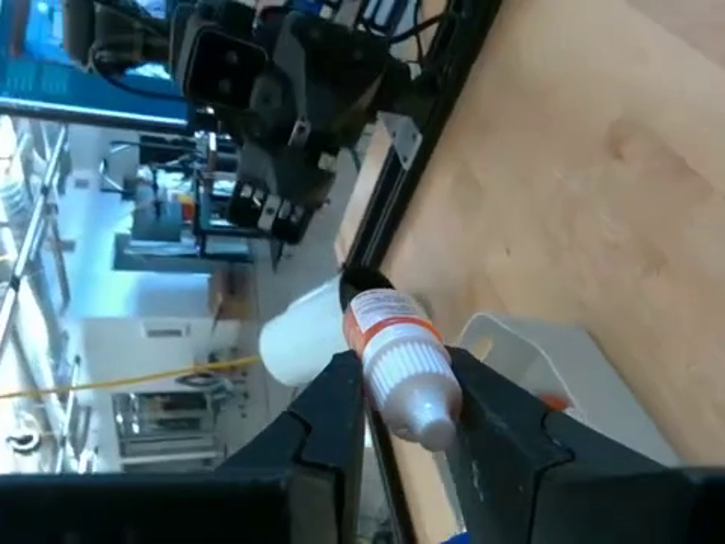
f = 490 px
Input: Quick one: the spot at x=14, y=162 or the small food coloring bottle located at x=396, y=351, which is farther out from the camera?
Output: spot at x=14, y=162
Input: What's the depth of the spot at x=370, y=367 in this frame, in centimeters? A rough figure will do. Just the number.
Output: 9
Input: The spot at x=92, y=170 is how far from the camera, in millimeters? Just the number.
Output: 4732
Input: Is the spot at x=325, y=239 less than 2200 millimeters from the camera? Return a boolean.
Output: False
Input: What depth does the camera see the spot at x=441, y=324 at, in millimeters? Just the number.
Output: 555
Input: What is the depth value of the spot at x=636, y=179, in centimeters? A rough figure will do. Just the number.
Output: 33
